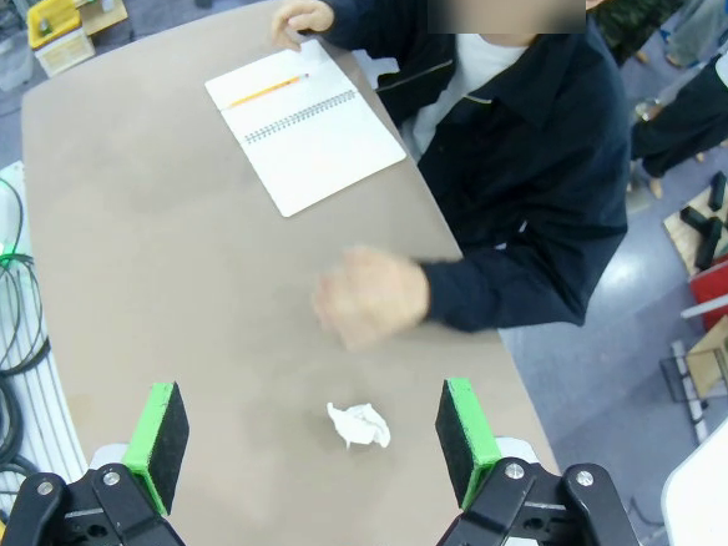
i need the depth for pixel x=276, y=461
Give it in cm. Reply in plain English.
Roughly 52.8 cm.
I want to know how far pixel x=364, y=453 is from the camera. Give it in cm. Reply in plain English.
Maybe 54.6 cm.
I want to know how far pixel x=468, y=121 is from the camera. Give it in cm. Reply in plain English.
That's 64.3 cm.
